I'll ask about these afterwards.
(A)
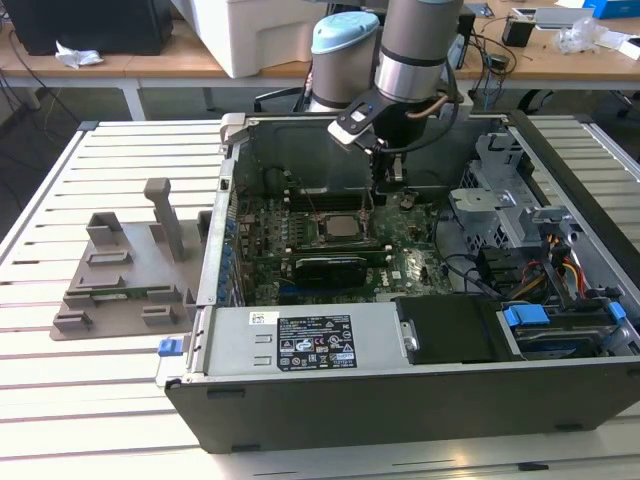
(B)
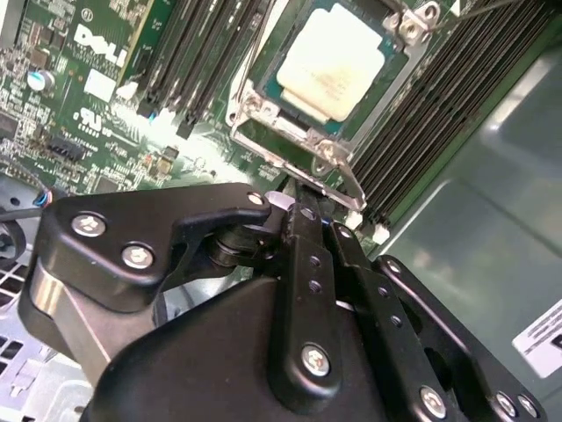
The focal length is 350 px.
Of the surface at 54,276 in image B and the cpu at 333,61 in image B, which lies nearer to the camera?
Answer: the surface at 54,276 in image B
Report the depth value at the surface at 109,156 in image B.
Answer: roughly 195 mm
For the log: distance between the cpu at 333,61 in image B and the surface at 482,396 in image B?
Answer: roughly 148 mm
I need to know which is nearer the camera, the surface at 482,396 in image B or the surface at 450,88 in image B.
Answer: the surface at 482,396 in image B
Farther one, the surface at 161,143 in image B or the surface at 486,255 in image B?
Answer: the surface at 161,143 in image B
